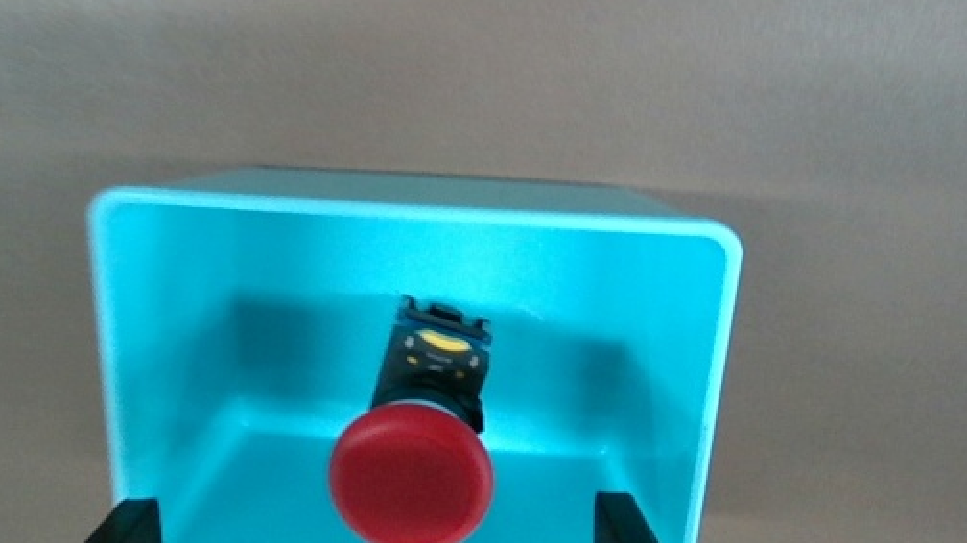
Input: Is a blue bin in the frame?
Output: yes
